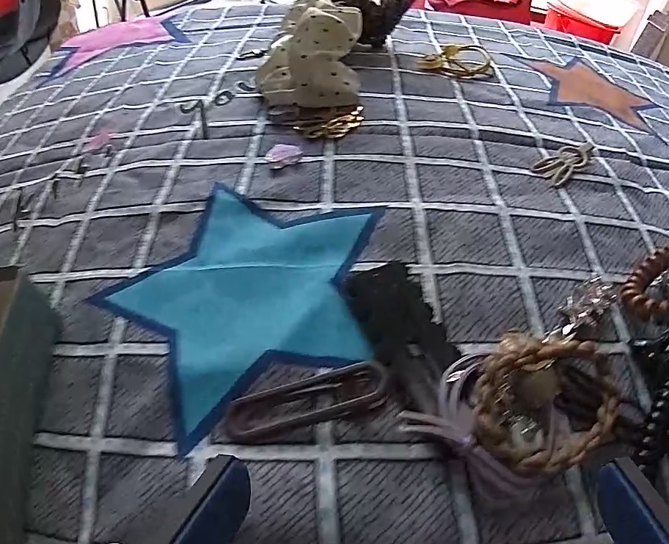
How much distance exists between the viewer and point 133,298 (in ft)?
0.598

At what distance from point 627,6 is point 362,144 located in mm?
1902

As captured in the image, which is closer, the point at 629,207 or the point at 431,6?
the point at 629,207

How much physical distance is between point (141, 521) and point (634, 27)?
2199 millimetres

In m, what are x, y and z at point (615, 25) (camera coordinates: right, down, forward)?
(1.065, -1.069, 1.396)

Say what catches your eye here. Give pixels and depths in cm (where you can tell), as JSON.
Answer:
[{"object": "polka-dot scrunchie", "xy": [315, 52], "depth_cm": 25.5}, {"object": "large brown paperclip-shaped clip", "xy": [308, 401], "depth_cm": 15.1}, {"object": "braided tan bracelet", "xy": [543, 404]}]

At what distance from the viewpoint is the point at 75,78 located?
1.154 feet

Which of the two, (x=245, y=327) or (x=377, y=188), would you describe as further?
(x=377, y=188)

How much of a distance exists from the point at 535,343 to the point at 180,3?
1.705m

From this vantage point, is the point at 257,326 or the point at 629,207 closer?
the point at 257,326

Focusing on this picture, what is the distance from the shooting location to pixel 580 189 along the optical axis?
0.767 ft

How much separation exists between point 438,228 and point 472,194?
36 mm

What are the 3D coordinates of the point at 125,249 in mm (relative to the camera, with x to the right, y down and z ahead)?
(-100, -13, 201)

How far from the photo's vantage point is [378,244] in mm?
199

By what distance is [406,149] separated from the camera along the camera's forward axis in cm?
24.8

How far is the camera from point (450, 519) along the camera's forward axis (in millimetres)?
123

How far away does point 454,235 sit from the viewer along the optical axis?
20.2cm

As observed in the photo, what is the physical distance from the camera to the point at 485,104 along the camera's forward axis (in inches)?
11.51
